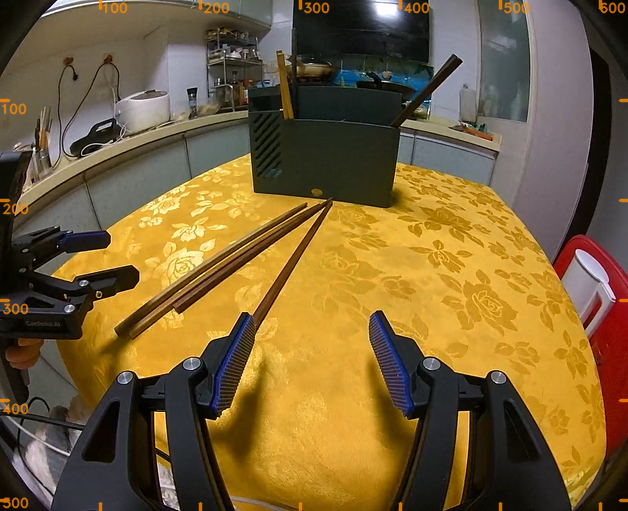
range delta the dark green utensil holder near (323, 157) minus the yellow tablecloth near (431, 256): 7.0 centimeters.
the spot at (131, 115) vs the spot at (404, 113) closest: The spot at (404, 113).
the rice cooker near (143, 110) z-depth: 73.3 centimeters.
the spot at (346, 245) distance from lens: 24.4 centimeters.
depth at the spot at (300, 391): 12.4 centimeters.
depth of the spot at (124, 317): 15.5 centimeters.
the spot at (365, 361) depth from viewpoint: 14.1 centimeters.
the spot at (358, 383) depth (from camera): 12.8 centimeters.
